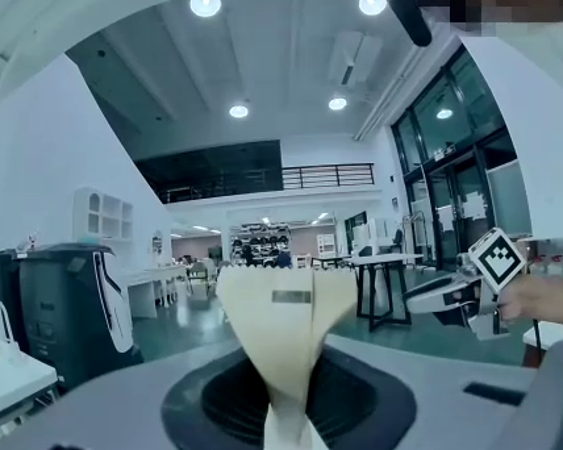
Where along the depth axis is point (220, 151), counting from the camera in feet? Number only.

23.4

Where along the depth axis is point (171, 137), counting from the camera in feet? Number only.

21.0

Where along the depth axis is point (224, 54), counting from the camera in feet? Number only.

14.5

Where along the depth axis is point (379, 233), counting from the camera in feet? Number only.

21.0

Where along the depth axis is point (178, 88), counting from the camera in feet? Number only.

17.0

